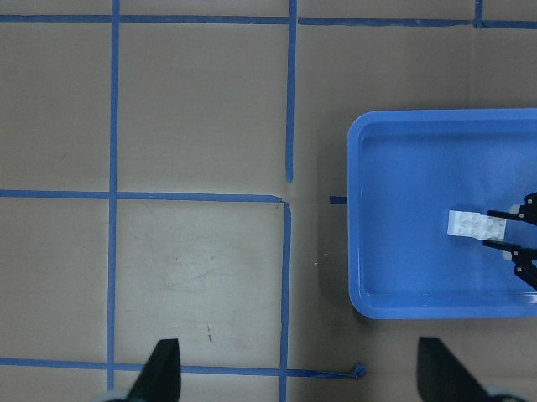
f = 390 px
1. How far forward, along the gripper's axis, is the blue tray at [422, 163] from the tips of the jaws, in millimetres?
377
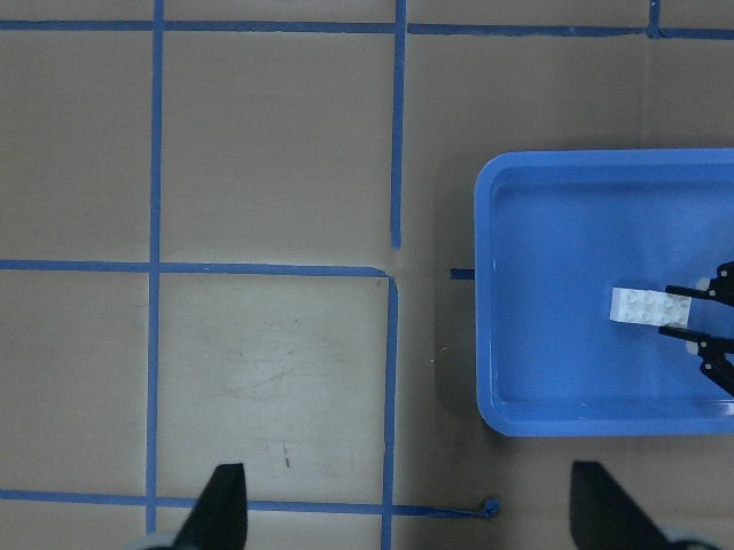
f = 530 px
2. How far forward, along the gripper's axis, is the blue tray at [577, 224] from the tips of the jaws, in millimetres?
377
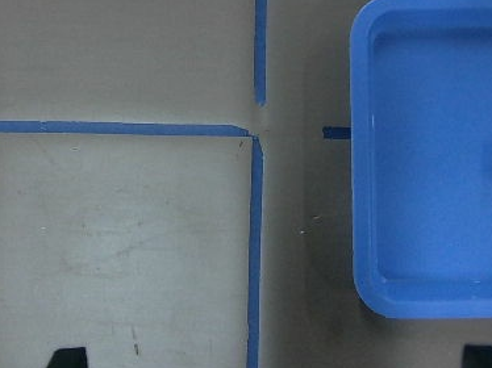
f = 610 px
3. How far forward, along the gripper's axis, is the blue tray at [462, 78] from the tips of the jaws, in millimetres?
378
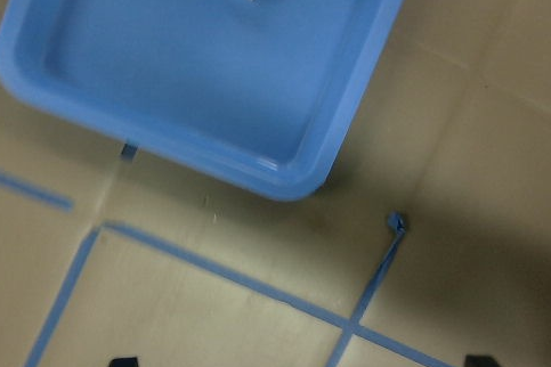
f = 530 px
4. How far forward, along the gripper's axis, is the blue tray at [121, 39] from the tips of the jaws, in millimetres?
278
